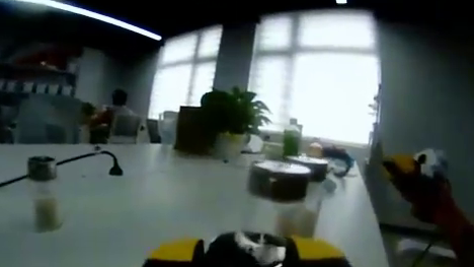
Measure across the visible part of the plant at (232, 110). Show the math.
Physical size: about 34.9 cm
Edges: (203, 110), (268, 110)
Apparent size = 268 - 203 = 65 px
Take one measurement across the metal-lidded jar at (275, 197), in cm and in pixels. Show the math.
Physical size: about 4.8 cm
Edges: (247, 192), (302, 203)
Apparent size = sqrt((302 - 247)^2 + (203 - 192)^2) = 56 px
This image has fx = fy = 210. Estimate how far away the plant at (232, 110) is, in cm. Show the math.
Distance = focal length * physical size / apparent size = 210 * 34.9 / 65 = 112.8 cm
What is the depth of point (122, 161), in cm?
62.9
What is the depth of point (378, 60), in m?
2.02
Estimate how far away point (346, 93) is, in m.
2.25
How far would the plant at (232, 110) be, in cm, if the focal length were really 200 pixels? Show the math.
Distance = focal length * physical size / apparent size = 200 * 34.9 / 65 = 107.4 cm
